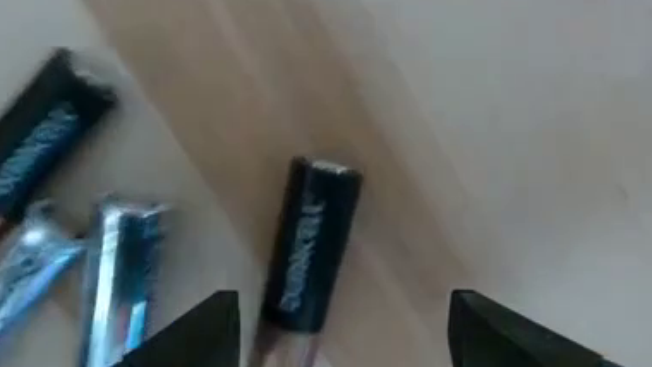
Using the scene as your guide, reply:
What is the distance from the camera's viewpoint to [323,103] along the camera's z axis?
0.110 metres

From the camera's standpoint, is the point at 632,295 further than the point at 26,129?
Yes

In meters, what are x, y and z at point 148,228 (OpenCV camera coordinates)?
(-0.034, 0.009, 0.103)

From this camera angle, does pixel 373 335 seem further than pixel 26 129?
Yes

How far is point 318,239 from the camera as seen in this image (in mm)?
104

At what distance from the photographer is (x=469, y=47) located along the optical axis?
109 millimetres

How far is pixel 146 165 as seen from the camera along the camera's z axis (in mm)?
111

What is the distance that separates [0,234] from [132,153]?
0.099ft

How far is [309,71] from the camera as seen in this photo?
0.109 metres

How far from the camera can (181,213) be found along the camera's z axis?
0.114m

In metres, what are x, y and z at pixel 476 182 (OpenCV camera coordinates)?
(0.030, 0.000, 0.115)

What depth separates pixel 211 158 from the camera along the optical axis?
11.2 centimetres

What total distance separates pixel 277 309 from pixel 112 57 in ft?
0.190

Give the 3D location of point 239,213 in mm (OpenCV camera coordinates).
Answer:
(-18, 6, 114)

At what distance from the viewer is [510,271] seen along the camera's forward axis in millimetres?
119

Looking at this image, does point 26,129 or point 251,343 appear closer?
point 26,129

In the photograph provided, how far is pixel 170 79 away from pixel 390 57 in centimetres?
4.2

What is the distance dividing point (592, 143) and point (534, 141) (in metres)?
0.011

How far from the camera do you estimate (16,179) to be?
9.9 cm

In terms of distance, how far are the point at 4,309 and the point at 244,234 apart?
5.0cm

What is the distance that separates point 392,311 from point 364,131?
0.039 meters
